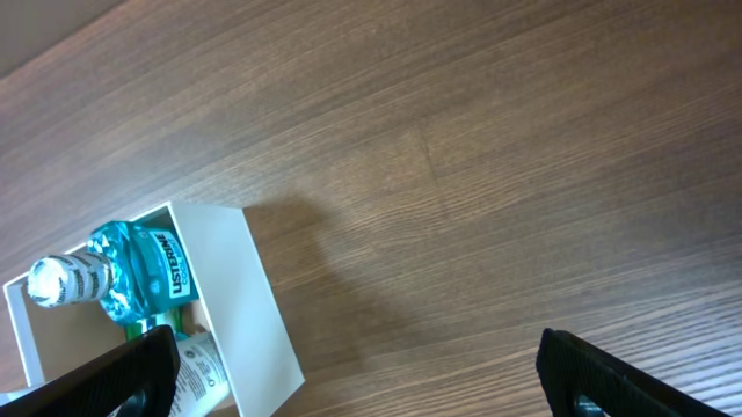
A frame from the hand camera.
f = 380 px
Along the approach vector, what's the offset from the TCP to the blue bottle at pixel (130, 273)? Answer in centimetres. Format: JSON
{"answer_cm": 14.4}
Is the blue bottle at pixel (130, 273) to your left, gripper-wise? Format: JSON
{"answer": true}
